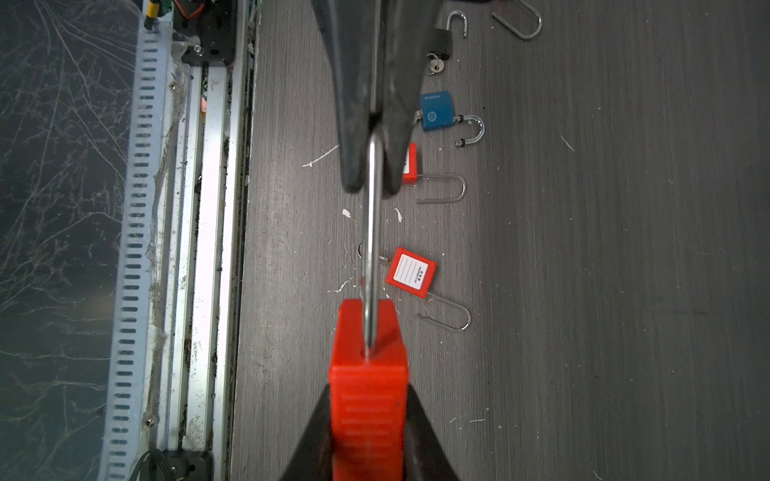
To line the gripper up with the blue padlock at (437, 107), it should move eight centimetres right and eight centimetres up.
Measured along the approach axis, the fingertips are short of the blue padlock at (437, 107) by twenty-eight centimetres.
